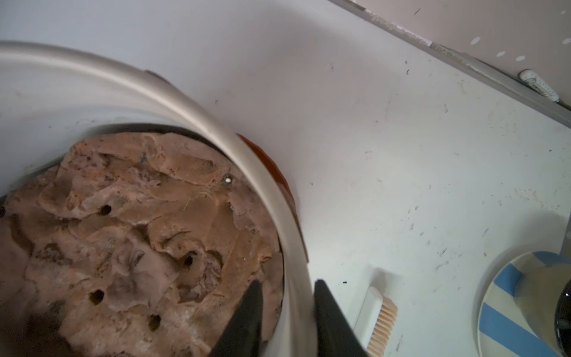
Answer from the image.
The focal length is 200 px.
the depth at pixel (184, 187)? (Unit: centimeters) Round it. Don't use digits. Thirteen centimetres.
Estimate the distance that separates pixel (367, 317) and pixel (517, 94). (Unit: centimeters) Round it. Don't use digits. Thirty-eight centimetres.
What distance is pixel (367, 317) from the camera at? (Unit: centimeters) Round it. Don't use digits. Twenty-four centimetres.
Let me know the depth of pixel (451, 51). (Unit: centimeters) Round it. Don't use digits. Thirty-one centimetres.
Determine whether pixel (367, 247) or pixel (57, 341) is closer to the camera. Pixel (57, 341).
